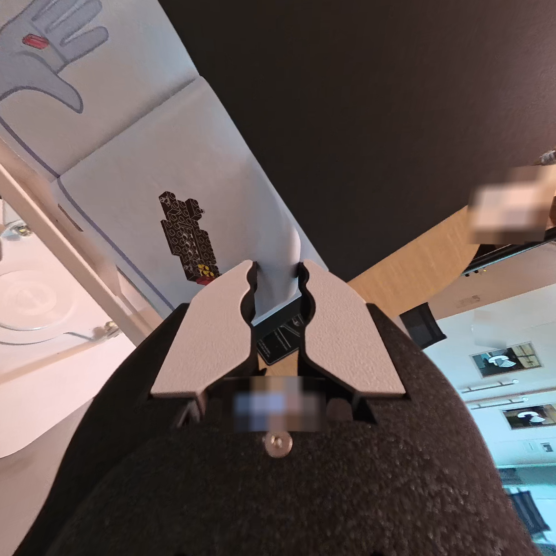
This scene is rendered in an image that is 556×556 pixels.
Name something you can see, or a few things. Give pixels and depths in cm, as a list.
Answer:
- instruction booklet [135,150]: 12.3 cm
- printed black chassis [188,237]: 13.2 cm

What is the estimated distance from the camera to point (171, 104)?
0.12 metres

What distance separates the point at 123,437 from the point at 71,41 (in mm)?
176

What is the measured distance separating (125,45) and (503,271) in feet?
18.11

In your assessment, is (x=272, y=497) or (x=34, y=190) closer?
(x=272, y=497)

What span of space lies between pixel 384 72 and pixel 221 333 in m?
0.16

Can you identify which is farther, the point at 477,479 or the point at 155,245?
the point at 155,245

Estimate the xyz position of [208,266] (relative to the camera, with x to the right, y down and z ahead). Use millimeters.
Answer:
(-41, -7, 136)

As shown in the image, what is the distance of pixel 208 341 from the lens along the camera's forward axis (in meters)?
0.08

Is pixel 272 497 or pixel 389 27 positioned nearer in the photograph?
pixel 272 497

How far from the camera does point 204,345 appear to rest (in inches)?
2.98

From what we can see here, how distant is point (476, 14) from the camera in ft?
0.42

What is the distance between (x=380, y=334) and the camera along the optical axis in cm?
8.0

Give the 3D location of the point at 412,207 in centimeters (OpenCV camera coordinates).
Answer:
(8.5, -4.5, 14.7)

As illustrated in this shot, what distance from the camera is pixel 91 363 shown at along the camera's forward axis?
0.812 ft

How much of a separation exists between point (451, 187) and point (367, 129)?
0.07m

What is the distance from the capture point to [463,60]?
0.436 ft

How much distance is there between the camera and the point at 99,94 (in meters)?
0.12
